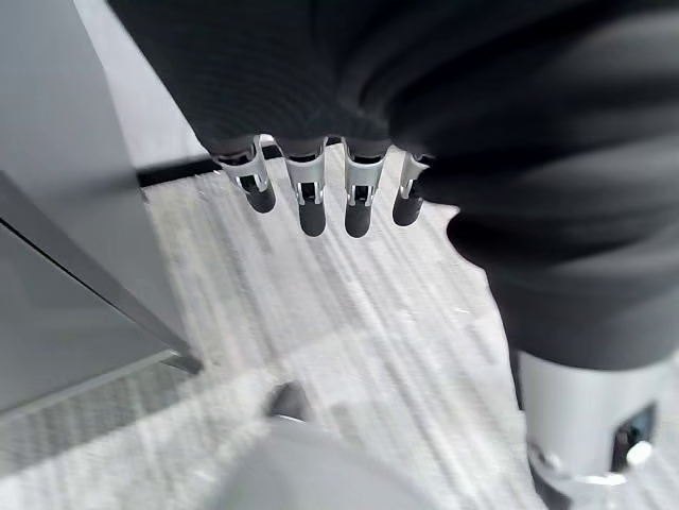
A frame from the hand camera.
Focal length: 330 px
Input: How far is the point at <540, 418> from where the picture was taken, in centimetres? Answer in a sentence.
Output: The camera sees the point at <540, 418> at a depth of 7 centimetres.
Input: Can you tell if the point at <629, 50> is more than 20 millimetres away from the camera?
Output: Yes
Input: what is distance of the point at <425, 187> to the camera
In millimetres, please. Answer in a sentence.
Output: In this image, the depth of the point at <425, 187> is roughly 72 millimetres.
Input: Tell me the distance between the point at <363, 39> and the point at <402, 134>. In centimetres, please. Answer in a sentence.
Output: From the point at <363, 39> to the point at <402, 134> it is 2 centimetres.
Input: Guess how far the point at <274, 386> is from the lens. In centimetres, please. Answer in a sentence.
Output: The distance from the camera to the point at <274, 386> is 58 centimetres.
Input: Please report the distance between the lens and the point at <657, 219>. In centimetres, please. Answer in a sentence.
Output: The estimated depth of the point at <657, 219> from the camera is 5 centimetres.
